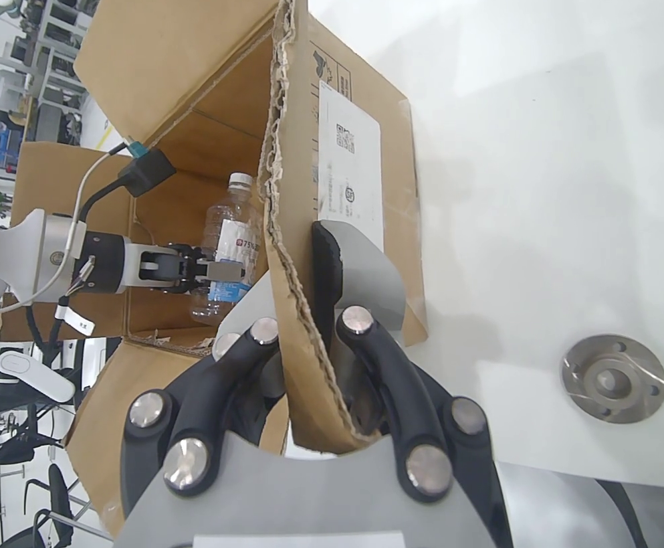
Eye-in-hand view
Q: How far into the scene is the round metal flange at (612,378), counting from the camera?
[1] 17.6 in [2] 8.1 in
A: [2] 8.1 in
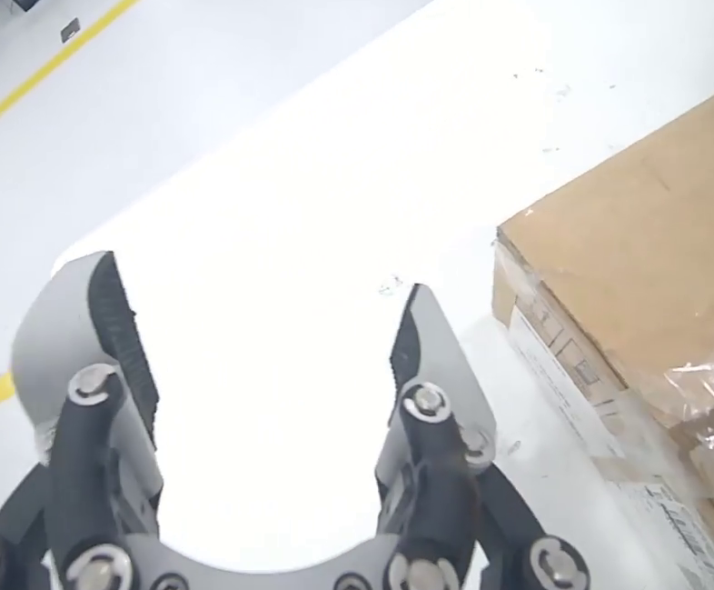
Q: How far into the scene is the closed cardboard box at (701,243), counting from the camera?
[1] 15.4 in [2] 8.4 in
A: [2] 8.4 in
